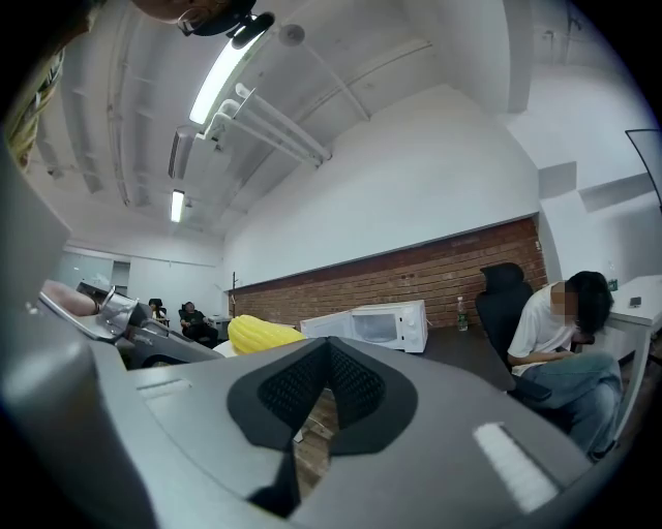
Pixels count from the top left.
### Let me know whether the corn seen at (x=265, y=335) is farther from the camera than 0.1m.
yes

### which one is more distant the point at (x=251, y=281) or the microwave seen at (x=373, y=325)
point at (x=251, y=281)

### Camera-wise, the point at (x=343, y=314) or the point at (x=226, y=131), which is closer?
point at (x=343, y=314)

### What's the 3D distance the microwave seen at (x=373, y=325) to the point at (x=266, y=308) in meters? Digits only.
2.15

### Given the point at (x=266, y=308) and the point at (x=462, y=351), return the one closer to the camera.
point at (x=462, y=351)

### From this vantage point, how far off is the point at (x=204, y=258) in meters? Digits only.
3.71

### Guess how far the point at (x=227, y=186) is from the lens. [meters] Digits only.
2.49

